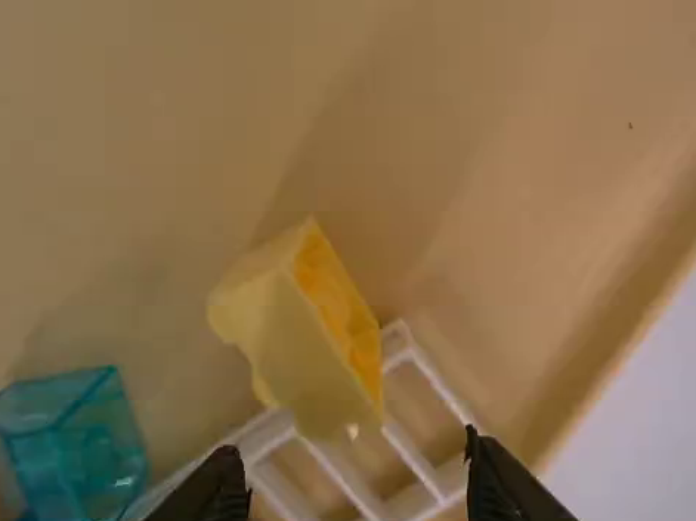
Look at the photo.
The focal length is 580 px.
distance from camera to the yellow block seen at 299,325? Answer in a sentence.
Measured from the camera, the yellow block seen at 299,325 is 9.0 cm away.
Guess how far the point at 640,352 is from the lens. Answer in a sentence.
Relative to the camera, the point at 640,352 sits at a depth of 14.2 cm.
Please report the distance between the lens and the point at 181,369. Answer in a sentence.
The point at 181,369 is at a depth of 14.5 cm.
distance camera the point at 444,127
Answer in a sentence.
The picture puts the point at 444,127 at a depth of 13.0 cm.
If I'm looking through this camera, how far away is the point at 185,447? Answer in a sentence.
The picture puts the point at 185,447 at a depth of 14.9 cm.
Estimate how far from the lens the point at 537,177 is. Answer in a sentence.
Along the camera's viewing axis, the point at 537,177 is 13.1 cm out.
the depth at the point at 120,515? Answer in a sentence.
Looking through the camera, the point at 120,515 is about 13.4 cm away.
